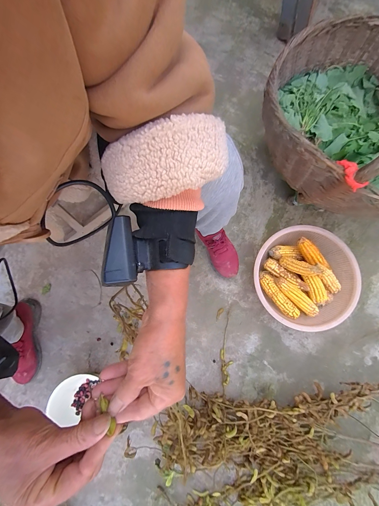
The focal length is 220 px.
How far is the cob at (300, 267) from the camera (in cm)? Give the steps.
Edge pixels: (278, 260), (320, 274)
Actual size ≈ 12.7 cm
Apparent size = sqrt((320 - 278)^2 + (274 - 260)^2) = 44 px
Distance = focal length * actual size / apparent size = 220 * 12.7 / 44 = 63.5 cm
